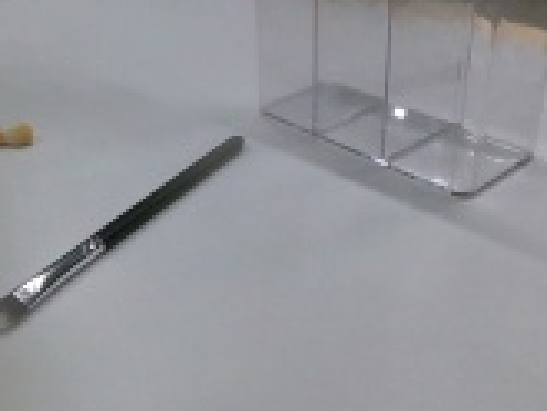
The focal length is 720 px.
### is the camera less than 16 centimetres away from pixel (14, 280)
No

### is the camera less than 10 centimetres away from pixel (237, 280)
No

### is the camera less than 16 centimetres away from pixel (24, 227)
No

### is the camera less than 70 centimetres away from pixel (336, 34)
Yes

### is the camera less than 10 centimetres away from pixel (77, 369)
No

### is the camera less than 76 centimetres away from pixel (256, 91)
Yes

